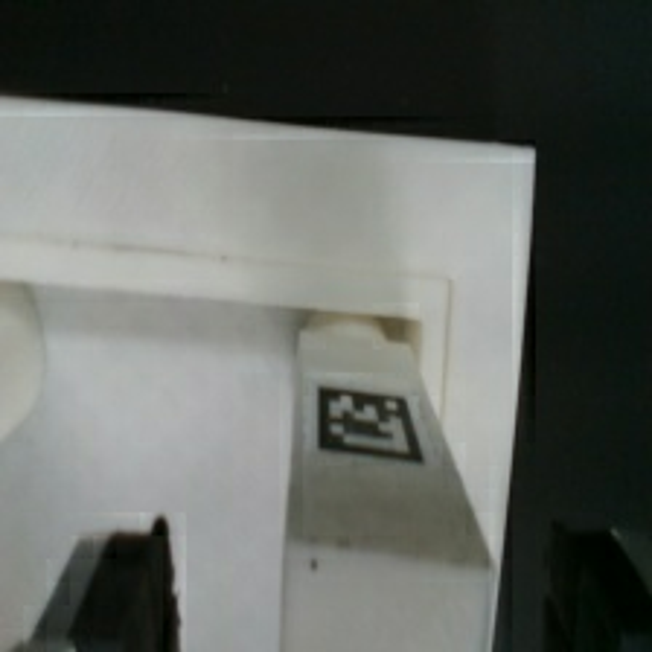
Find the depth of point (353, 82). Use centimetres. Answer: About 14.6cm
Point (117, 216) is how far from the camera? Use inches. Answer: About 4.9in
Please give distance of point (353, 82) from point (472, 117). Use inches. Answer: About 1.5in
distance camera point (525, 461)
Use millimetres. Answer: About 166mm
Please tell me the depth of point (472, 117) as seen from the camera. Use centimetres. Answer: About 14.9cm
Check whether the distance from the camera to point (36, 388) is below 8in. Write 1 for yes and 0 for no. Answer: 1
